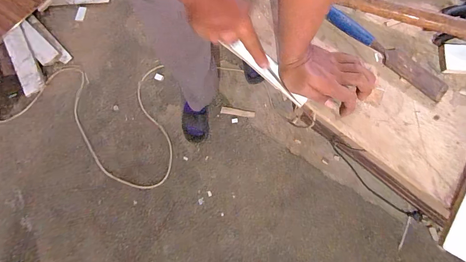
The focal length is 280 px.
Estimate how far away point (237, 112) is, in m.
1.262
